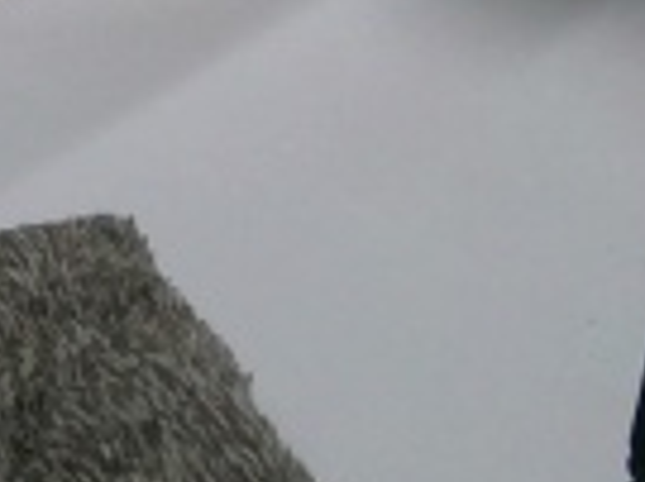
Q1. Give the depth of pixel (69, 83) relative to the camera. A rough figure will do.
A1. 0.32 m

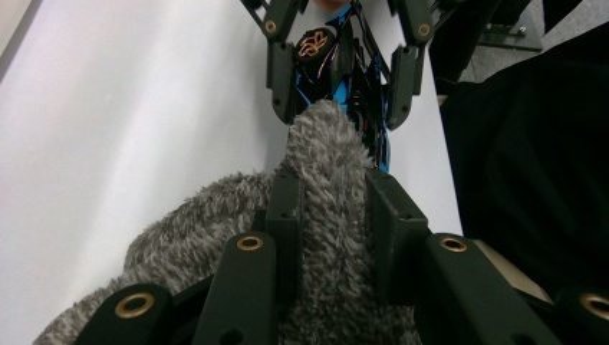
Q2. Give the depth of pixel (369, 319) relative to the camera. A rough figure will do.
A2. 0.08 m

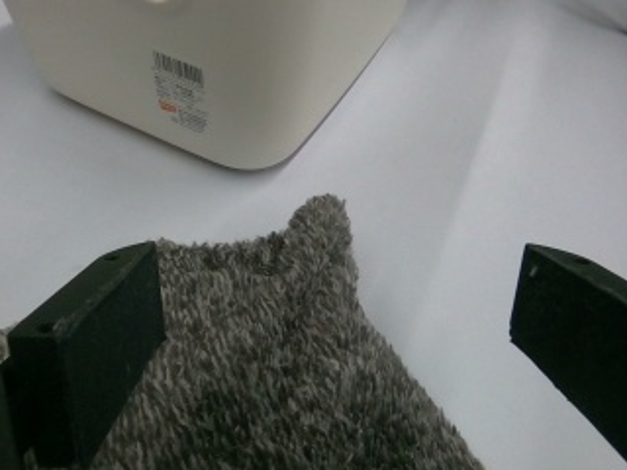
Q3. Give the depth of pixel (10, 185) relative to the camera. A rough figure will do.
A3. 0.21 m

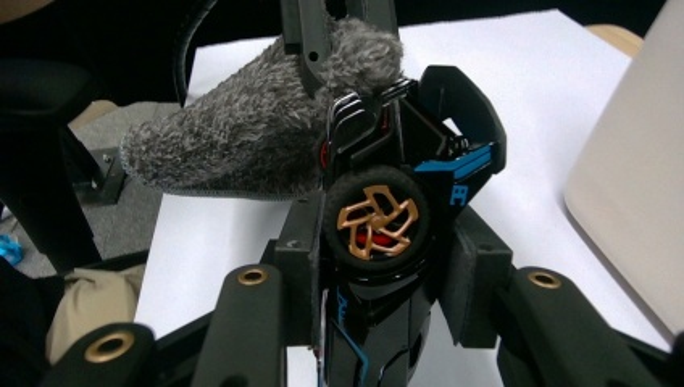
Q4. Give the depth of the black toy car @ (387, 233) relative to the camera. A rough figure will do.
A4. 0.08 m

